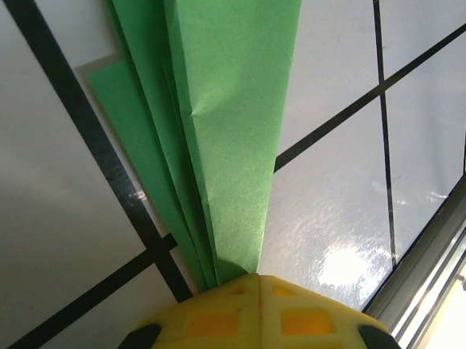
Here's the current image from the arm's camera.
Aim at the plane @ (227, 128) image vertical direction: up
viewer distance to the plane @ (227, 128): 7.0 centimetres
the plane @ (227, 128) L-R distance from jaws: left by 0.6 centimetres
